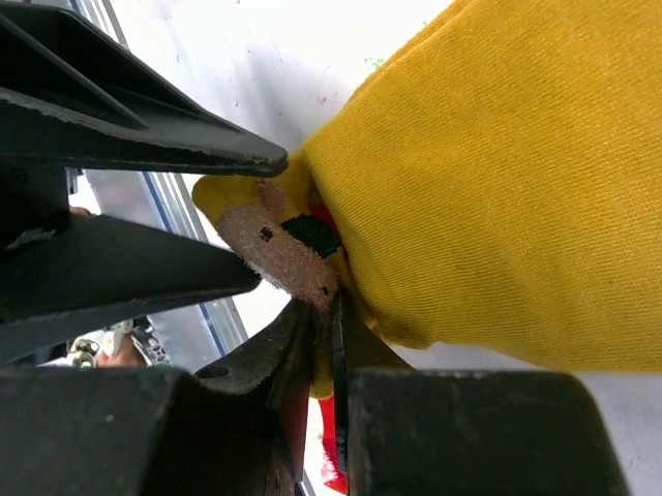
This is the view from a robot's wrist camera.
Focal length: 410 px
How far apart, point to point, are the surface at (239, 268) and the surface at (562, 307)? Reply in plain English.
approx 9.7 centimetres

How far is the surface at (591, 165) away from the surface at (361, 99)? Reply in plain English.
I get 5.6 centimetres.

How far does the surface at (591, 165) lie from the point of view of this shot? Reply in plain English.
7.3 centimetres, roughly.

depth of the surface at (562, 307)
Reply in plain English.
It's roughly 8.6 centimetres from the lens.

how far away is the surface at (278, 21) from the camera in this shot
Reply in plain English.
13.8 centimetres, roughly.

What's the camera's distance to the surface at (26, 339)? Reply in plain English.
Approximately 10.7 centimetres.

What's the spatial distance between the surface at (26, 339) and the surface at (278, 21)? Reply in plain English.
Best guess: 12.3 centimetres.

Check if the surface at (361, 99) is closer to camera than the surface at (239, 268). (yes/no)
Yes.

